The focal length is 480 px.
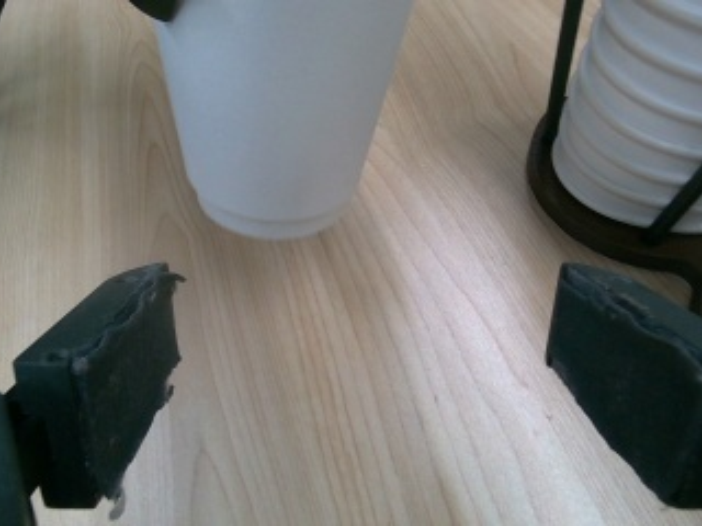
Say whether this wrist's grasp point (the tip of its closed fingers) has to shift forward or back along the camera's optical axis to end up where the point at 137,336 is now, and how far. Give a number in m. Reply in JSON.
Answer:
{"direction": "back", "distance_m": 0.037}

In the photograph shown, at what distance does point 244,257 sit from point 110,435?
0.545ft

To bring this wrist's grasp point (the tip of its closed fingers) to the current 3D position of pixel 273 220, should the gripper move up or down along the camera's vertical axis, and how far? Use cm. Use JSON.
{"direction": "up", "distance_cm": 2.3}

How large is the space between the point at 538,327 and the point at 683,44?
107mm

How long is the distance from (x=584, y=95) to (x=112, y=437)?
0.195 m

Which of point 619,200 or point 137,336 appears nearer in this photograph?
point 137,336

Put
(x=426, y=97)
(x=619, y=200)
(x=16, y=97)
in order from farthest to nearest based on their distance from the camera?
(x=16, y=97) → (x=426, y=97) → (x=619, y=200)

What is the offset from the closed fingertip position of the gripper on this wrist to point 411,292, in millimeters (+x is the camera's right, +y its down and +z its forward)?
(24, 7, 99)

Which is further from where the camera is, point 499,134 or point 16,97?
point 16,97

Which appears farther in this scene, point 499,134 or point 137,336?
point 499,134

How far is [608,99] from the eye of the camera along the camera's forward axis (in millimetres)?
175

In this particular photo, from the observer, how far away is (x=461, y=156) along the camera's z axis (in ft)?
0.819

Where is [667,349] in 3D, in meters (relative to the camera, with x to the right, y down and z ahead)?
(0.043, 0.012, 0.068)

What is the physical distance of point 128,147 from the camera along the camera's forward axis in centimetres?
28.1

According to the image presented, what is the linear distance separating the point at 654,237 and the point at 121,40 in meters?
0.362

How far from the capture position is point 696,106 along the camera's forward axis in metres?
0.152

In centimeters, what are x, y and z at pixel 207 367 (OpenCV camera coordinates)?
(-6.2, 4.5, 20.3)

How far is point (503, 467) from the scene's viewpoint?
6.77 inches

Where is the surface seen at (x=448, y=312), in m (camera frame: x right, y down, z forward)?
(0.041, 0.021, 0.205)

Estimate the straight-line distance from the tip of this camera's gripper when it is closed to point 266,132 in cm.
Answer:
7.3

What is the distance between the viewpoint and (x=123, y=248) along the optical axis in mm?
242

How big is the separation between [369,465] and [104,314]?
0.430ft

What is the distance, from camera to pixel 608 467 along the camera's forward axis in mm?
169

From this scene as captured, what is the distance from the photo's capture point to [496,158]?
246 millimetres

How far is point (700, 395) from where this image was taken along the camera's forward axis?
0.063 meters

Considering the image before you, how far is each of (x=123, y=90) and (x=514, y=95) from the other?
0.248 meters

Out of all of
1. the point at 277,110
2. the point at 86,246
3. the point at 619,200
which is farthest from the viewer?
the point at 86,246
